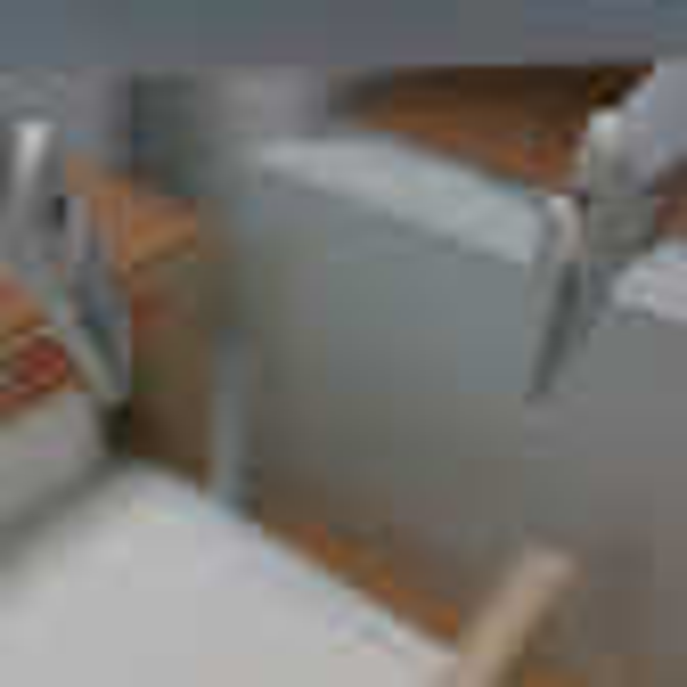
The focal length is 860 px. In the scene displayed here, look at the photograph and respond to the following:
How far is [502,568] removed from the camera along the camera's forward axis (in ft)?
1.393

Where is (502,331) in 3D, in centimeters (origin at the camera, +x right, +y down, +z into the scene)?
(6.6, -0.6, 37.5)

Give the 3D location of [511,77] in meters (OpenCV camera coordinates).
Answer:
(0.095, -0.160, 0.517)

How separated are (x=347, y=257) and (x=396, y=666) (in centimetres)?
18.1

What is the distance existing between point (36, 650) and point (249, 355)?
0.612 ft

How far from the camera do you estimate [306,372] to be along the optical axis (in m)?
0.449

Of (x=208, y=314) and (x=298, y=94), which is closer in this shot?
(x=208, y=314)

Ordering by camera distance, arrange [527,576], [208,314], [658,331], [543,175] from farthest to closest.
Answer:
1. [543,175]
2. [208,314]
3. [658,331]
4. [527,576]

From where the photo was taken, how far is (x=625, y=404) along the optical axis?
1.176 ft

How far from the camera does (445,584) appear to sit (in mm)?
441

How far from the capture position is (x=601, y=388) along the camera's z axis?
1.185 feet

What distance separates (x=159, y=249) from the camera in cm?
34.4

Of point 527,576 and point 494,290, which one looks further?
point 494,290

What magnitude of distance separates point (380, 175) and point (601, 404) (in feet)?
0.481

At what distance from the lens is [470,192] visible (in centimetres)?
39.9

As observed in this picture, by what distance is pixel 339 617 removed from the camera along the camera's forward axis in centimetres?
35.9

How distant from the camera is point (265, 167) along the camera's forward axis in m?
0.412

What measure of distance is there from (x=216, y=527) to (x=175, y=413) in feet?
0.183

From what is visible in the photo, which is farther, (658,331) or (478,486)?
(478,486)

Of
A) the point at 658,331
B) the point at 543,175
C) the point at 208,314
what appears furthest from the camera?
the point at 543,175

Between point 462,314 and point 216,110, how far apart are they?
0.561 ft

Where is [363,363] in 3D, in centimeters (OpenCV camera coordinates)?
(0.6, 1.0, 42.5)

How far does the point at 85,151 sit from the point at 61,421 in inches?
6.36
